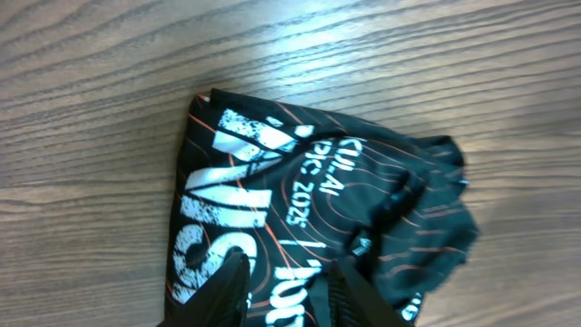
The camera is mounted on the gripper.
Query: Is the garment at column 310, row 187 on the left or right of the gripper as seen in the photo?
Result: right
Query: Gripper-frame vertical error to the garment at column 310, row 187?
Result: down: 0.9 inches
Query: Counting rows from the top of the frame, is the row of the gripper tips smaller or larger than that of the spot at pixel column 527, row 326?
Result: smaller
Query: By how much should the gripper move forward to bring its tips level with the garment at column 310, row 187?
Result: 3.5 inches
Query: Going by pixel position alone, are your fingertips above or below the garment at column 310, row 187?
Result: below
